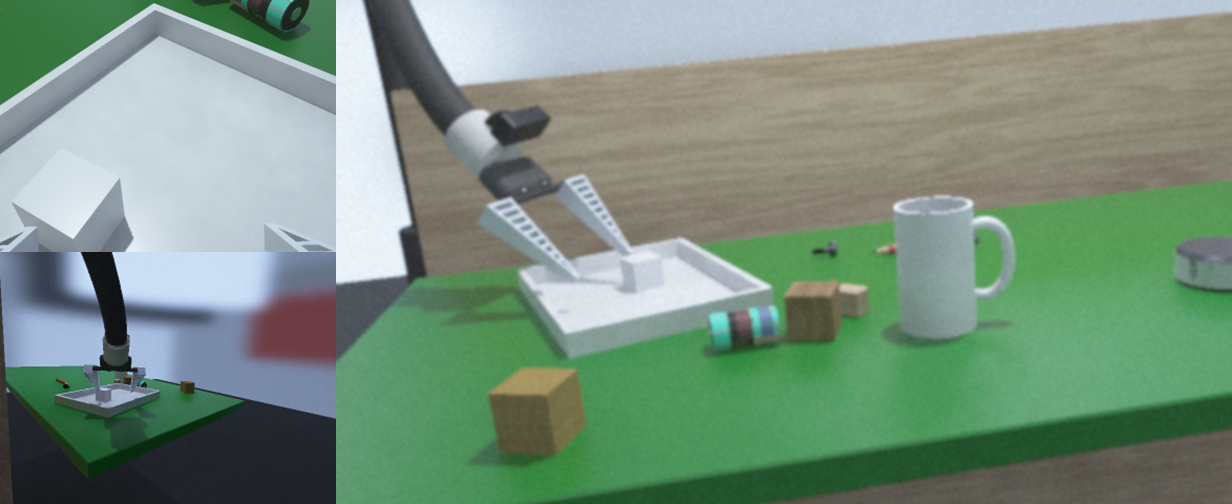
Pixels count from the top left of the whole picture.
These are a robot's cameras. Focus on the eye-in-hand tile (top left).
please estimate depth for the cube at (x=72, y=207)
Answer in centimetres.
16.7cm
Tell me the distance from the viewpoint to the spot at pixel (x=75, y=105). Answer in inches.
10.3in
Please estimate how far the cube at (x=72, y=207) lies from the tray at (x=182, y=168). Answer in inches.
3.1in
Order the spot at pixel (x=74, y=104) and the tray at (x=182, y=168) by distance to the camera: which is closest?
the tray at (x=182, y=168)
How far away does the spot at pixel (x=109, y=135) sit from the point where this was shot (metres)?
0.243m
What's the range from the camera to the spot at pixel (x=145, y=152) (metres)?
0.234m
